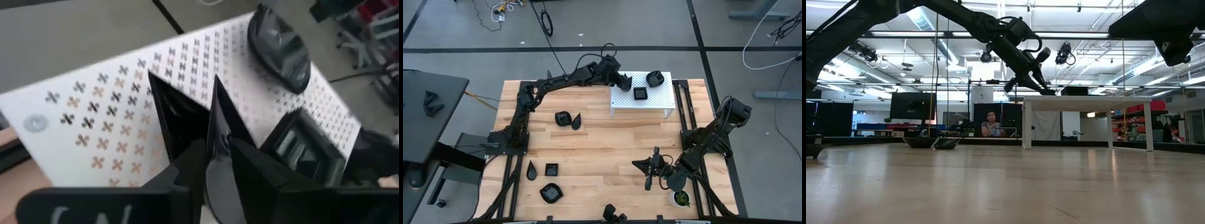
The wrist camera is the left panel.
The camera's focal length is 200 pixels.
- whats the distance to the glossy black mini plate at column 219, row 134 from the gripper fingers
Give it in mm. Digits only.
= 8
